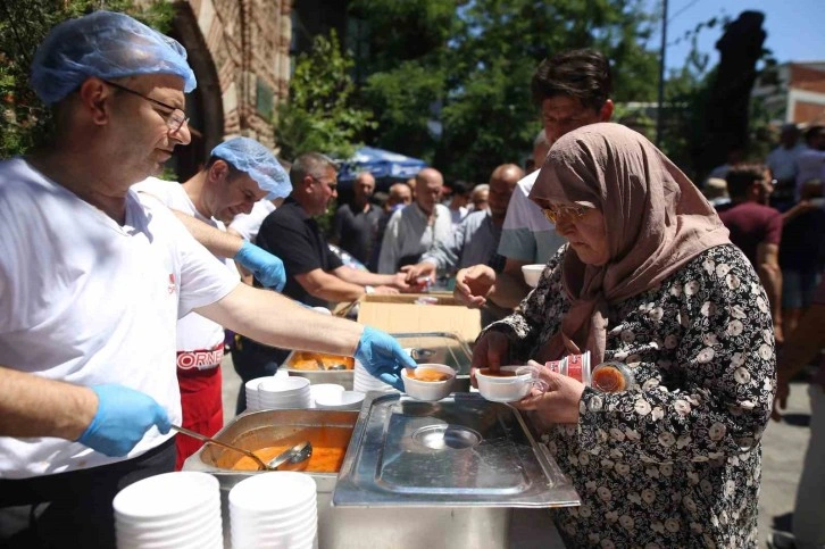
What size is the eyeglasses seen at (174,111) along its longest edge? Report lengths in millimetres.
155 millimetres
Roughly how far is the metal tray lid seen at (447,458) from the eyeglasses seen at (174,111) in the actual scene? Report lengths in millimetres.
709 millimetres
